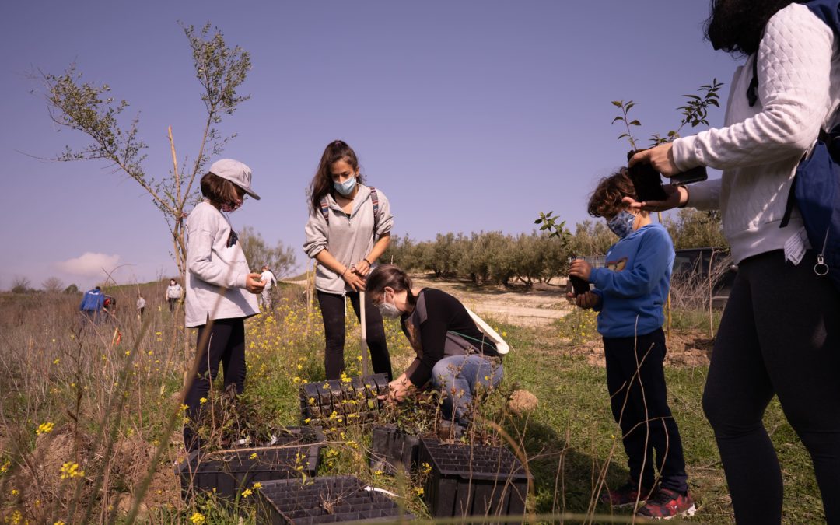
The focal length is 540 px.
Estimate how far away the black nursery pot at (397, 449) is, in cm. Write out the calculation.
Edges: (393, 424), (393, 474)
Physical size ≈ 25.9 cm
Size in pixels = 474 − 424 = 50 px
Distance from the camera = focal length × physical size / size in pixels = 540 × 25.9 / 50 = 279.7 cm
